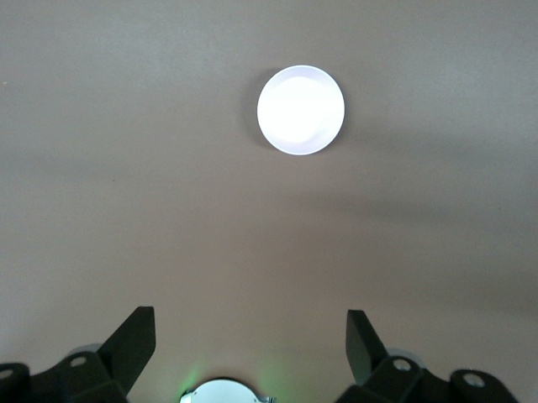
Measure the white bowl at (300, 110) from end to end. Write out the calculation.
Real size ≈ 12.3 cm
Endpoints: (300, 65), (300, 154)
Apparent size = 154 − 65 = 89 px
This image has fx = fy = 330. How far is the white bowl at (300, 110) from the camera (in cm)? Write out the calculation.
Depth = focal length × real size ÷ apparent size = 330 × 12.3 ÷ 89 = 45.6 cm
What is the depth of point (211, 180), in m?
0.527
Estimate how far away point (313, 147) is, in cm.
48.4
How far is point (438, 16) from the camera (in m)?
0.437
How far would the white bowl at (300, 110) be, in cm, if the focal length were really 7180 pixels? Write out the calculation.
Depth = focal length × real size ÷ apparent size = 7180 × 12.3 ÷ 89 = 992.3 cm
